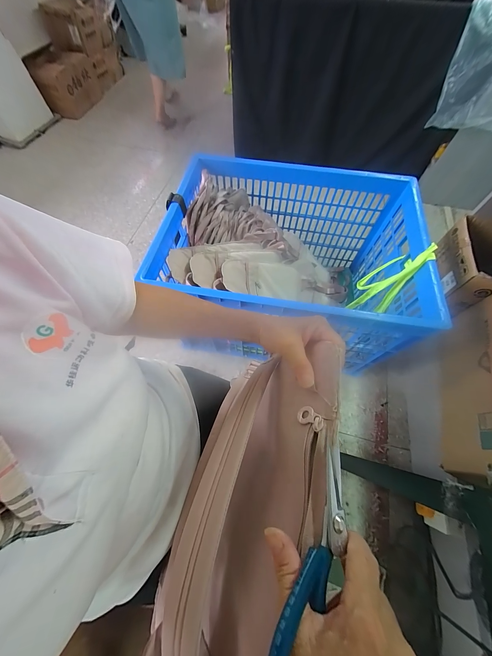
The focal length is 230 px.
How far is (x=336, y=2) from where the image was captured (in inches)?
43.42

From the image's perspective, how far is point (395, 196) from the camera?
915 mm

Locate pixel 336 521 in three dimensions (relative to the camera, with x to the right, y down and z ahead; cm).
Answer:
(6.8, 14.5, 17.5)

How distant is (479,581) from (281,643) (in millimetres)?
798

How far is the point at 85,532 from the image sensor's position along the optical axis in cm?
17.5

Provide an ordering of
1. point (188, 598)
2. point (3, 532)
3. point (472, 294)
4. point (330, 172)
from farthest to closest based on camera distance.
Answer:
point (330, 172)
point (472, 294)
point (188, 598)
point (3, 532)

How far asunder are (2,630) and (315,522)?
0.20 meters

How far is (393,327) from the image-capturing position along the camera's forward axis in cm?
62.7

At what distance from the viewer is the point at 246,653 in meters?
0.17

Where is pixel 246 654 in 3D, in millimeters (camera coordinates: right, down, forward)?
(0, 236, 169)

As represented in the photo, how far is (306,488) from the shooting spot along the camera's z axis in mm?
201

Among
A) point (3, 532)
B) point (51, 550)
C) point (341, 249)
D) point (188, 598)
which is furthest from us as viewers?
point (341, 249)

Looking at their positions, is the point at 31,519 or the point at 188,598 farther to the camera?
the point at 188,598

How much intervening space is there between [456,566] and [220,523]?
83.0 centimetres

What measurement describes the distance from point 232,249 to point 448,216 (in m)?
1.74

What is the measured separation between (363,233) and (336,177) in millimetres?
293

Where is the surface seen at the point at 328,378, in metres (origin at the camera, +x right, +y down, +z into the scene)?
(0.083, 0.051, 0.236)

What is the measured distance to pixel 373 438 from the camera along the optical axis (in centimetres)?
92.7

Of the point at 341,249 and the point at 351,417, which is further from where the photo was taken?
the point at 341,249

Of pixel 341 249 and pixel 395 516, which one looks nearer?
pixel 395 516

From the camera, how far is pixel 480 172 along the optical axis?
1.38 meters

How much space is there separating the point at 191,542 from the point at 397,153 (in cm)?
210.6

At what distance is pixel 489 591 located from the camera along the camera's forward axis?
526 millimetres
